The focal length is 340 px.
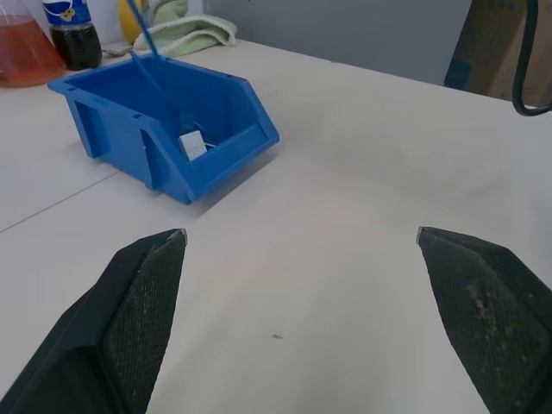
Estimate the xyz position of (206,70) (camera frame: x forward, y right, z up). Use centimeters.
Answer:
(34.4, -7.1, 14.1)

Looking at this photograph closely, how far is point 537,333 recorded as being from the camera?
0.059 metres

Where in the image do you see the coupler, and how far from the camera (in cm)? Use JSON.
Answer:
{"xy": [194, 145], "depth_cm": 32.7}

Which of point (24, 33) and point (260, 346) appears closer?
point (260, 346)

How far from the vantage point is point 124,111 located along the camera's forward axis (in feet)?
0.866

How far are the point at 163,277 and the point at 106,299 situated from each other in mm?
19

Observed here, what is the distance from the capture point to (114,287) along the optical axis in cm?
6.6

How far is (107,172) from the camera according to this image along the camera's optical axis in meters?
0.338

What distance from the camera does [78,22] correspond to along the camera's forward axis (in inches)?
21.12

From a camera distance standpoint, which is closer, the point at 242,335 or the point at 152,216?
the point at 242,335

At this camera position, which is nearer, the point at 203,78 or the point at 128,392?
the point at 128,392

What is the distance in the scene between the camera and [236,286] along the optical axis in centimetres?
23.7

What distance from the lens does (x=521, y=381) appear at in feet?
0.201

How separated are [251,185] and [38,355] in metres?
0.275

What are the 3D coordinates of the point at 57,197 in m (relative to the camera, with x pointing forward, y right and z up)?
(0.310, -0.202, 0.010)

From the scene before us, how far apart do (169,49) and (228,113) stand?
340mm

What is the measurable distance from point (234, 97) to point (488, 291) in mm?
297

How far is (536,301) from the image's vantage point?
62 mm
